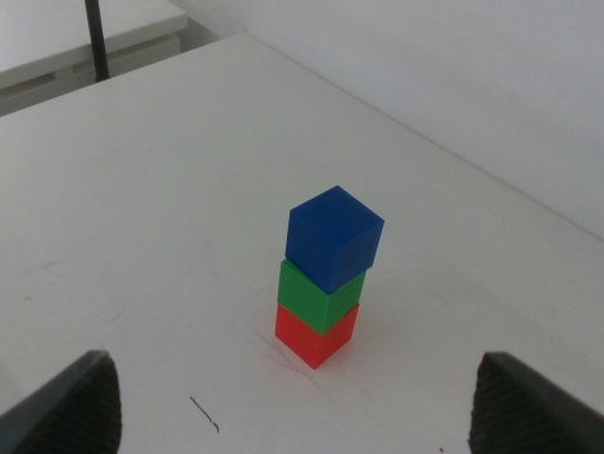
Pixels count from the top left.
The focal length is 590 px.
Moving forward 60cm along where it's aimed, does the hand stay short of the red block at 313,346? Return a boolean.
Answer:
False
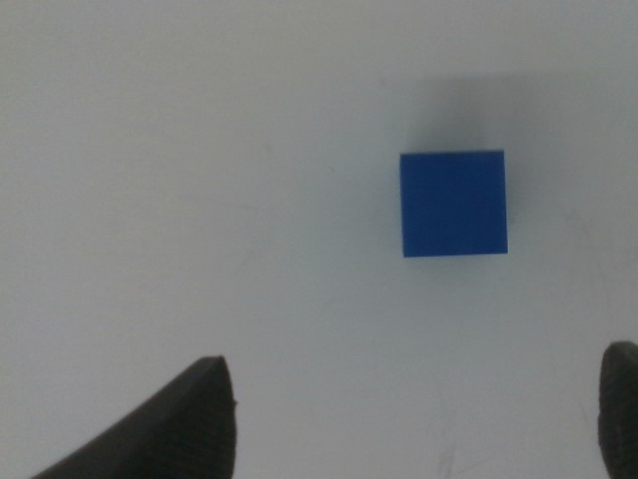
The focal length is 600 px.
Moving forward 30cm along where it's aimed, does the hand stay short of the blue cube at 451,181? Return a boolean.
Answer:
False
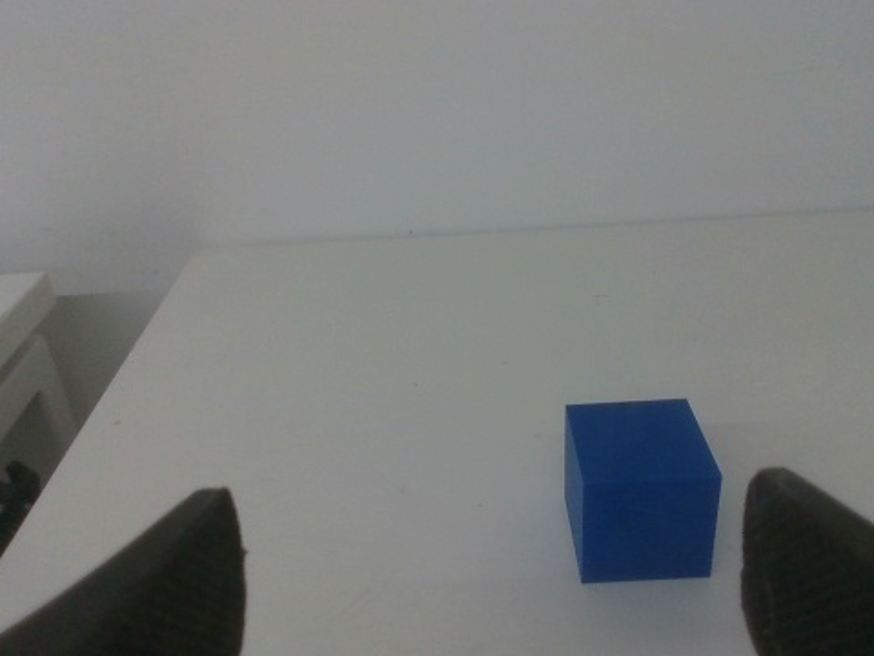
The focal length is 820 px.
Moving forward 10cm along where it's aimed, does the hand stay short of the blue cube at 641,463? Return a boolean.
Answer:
True
